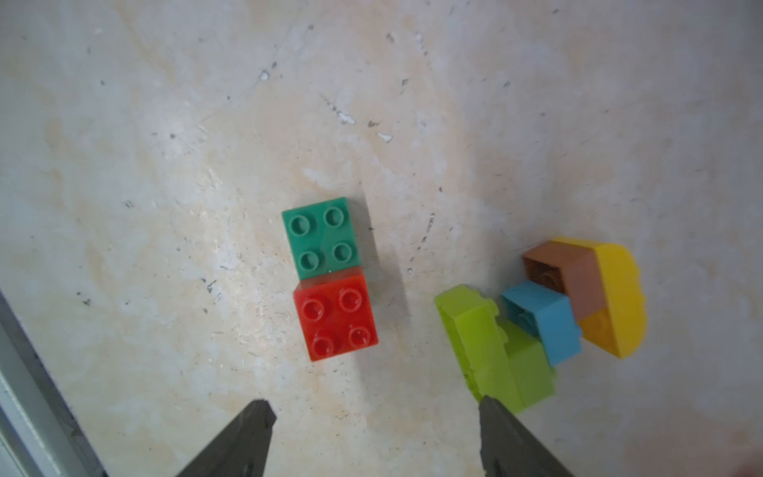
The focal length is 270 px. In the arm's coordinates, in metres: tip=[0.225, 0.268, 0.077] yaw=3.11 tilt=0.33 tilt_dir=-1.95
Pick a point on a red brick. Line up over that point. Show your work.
Red brick: at (335, 315)
Spot straight below the gripper: (365, 328)
Error right in the picture ~ -0.016 m
Error up in the picture ~ 0.022 m
Picture right, in the arm's axes = (cos(yaw), sin(yaw)) = (cos(3.11), sin(3.11)) = (-1.000, 0.032)
Picture up, in the arm's axes = (-sin(yaw), cos(yaw)) = (-0.032, -1.000)
Move = error right * picture right + error up * picture up = -0.016 * (-1.000, 0.032) + 0.022 * (-0.032, -1.000) = (0.015, -0.023) m
Goal = tip + move = (0.225, 0.268) + (0.015, -0.023) = (0.240, 0.245) m
Length of the move = sqrt(0.015**2 + (-0.023)**2) = 0.027 m
Already lined up (within 0.02 m)? 0.027 >= 0.02, so no
